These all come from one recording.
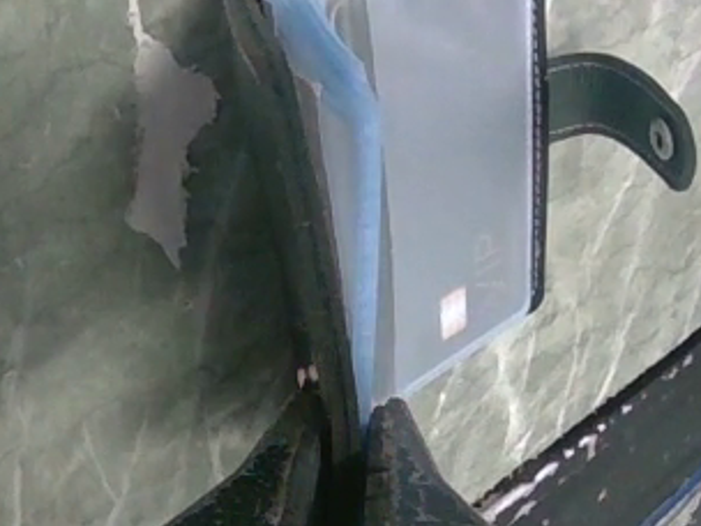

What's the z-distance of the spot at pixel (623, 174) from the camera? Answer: 0.280 m
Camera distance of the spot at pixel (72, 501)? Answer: 0.177 m
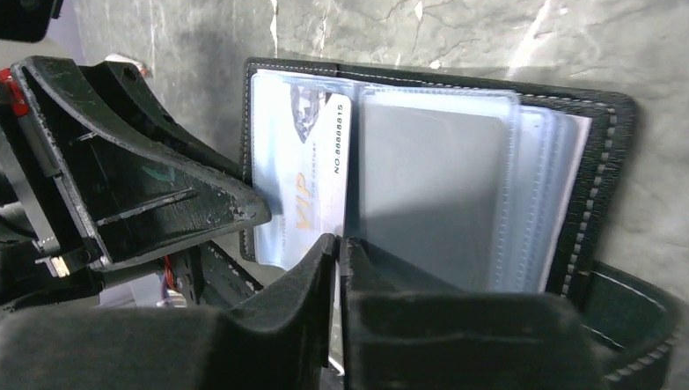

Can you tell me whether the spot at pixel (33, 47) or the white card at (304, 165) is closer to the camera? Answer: The white card at (304, 165)
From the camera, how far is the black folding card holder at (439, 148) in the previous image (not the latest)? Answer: 0.196 m
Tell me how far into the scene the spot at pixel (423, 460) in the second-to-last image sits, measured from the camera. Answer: 0.112 m
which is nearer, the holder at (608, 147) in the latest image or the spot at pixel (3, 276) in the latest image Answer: The holder at (608, 147) in the latest image
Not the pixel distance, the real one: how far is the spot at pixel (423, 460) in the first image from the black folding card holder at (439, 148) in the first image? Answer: 0.095 m
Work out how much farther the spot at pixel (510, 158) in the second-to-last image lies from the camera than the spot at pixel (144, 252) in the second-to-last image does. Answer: 0.043 m
